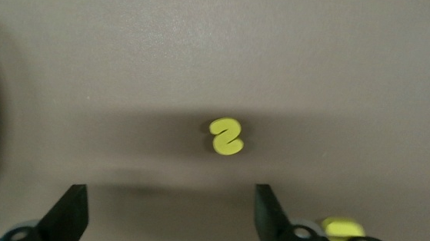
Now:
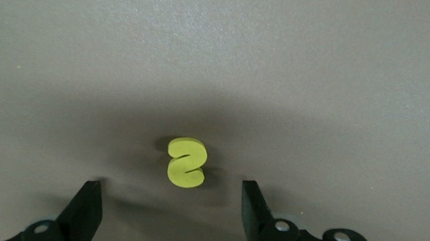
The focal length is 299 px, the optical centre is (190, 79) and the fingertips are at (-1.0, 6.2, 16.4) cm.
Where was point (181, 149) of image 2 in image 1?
[220, 127]
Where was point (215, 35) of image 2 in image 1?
[222, 38]
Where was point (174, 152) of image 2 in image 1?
[215, 130]
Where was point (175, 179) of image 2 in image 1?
[221, 150]
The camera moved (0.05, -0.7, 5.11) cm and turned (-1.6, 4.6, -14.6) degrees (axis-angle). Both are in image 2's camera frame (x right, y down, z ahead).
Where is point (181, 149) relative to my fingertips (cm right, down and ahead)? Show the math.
Same point in image 1: (220, 127)
Lens distortion: small
With the camera's turn undone = (220, 127) rotated by (1.6, -4.6, 14.6) degrees = (184, 121)
Parallax in y = 121 - 149 = -28 px
Pixels from centre = 121 - 79 = 42 px
Depth = (focal length · move down - pixels from centre · move ahead) / parallax = (299 · (-0.7) - 42 · 5.11) / (-28) = (-209.3 - 214.62) / (-28) = -423.92 / (-28) = 15.1 cm
Right of the camera = (x - centre x) · depth / focal length = (181 - 190) · 15.1 / 299 = -0.5 cm
Down from the camera = (y - centre y) · depth / focal length = (149 - 79) · 15.1 / 299 = 3.5 cm
Offset = (right, down, depth) - fingertips = (-0.5, 3.5, 15.1) - (-1.0, 6.2, 16.4) = (0.5, -2.7, -1.3) cm
Between the fingers? no
